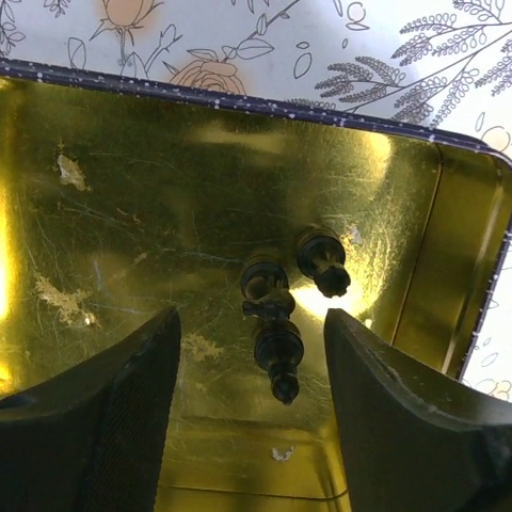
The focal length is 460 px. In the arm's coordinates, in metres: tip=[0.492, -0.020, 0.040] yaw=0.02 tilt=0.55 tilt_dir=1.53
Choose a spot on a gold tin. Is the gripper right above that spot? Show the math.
Gold tin: at (64, 202)
Going straight down, the gripper lands at: (251, 290)
Offset right in the picture ≈ -0.066 m
Offset up in the picture ≈ 0.034 m
Picture right, in the arm's axes = (cos(yaw), sin(yaw)) = (cos(0.02), sin(0.02)) = (1.000, 0.020)
Picture up, in the arm's axes = (-sin(yaw), cos(yaw)) = (-0.020, 1.000)
Move = offset right * picture right + offset up * picture up = -0.066 * (1.000, 0.020) + 0.034 * (-0.020, 1.000) = (-0.067, 0.033) m
Goal = tip + move = (0.492, -0.020) + (-0.067, 0.033) = (0.425, 0.013) m
Distance to move = sqrt((-0.067)^2 + 0.033^2) = 0.075 m
Lined up (within 0.02 m)? 0.075 >= 0.02, so no
